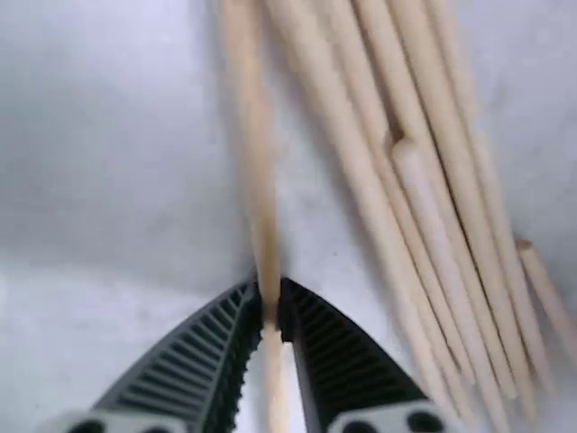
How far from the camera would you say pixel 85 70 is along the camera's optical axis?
0.267 ft

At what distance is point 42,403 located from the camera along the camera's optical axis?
153mm

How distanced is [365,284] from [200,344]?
0.215ft

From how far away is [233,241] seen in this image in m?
0.120

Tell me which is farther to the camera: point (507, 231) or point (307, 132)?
point (507, 231)

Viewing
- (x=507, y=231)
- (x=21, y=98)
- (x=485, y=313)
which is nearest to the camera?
(x=21, y=98)

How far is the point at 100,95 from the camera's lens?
0.278ft

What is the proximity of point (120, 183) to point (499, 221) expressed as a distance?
106 mm

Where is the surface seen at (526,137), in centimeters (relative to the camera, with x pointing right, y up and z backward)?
(6.2, 2.1, -10.6)

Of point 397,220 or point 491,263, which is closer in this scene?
point 397,220

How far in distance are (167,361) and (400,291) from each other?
0.070 meters

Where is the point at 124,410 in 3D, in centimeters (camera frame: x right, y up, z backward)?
(-3.1, -3.7, -7.7)

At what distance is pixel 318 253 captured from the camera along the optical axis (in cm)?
13.0

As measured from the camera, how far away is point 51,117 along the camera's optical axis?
3.35 inches

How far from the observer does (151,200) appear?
103 millimetres

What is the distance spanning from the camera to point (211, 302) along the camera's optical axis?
0.111 metres

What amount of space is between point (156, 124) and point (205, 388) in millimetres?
58

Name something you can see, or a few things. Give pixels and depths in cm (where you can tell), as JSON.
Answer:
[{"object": "white table", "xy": [109, 135], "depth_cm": 9.0}, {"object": "single wooden chopstick", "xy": [255, 172]}]
